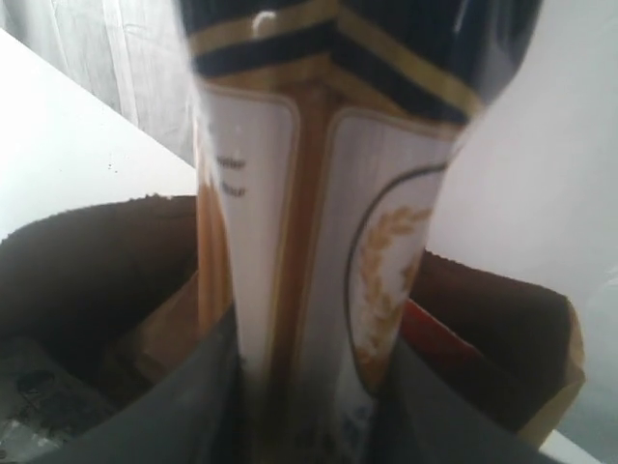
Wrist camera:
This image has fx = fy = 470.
the spot at pixel [22, 137] behind the spot at pixel [104, 437] (depth) = 57.9 cm
viewer distance to the spot at pixel [45, 71] = 79.2 cm
farther from lens, the spot at pixel [512, 212] or the spot at pixel [231, 417] = The spot at pixel [512, 212]
the spot at pixel [128, 81] range from camera = 92.4 cm
distance from camera to the spot at pixel [519, 98] = 38.0 cm
point-to-point distance the spot at pixel [519, 98]–the spot at pixel [22, 137] = 60.7 cm
